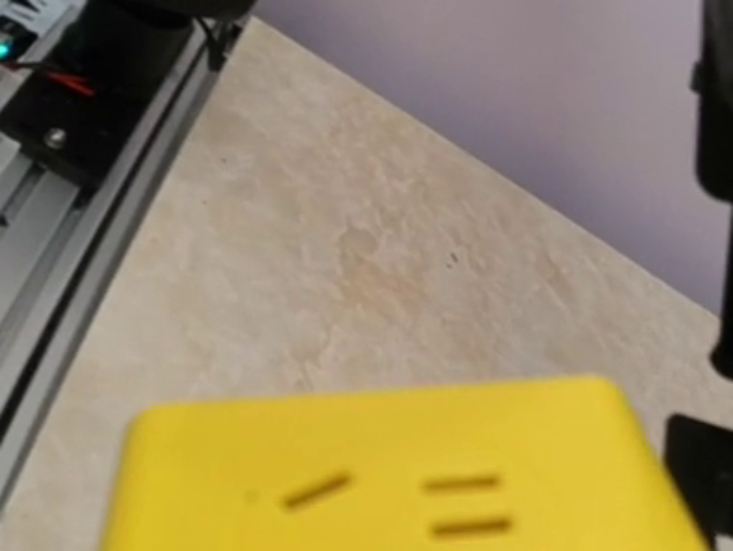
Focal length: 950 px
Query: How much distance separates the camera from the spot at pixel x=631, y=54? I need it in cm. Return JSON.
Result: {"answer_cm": 76.3}
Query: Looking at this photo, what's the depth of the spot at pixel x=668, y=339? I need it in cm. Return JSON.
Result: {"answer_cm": 79.2}
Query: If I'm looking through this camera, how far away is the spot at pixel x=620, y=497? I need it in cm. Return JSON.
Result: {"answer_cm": 8.3}
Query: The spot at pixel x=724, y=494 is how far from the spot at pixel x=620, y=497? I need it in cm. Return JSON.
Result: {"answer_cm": 10.3}
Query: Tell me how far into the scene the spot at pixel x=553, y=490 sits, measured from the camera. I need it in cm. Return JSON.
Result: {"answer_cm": 8.4}
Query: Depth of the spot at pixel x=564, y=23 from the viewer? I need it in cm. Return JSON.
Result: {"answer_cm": 75.3}
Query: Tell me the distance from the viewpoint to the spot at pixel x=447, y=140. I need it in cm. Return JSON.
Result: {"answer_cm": 79.0}
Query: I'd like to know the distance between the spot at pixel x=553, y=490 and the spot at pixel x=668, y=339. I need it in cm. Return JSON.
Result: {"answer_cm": 74.9}
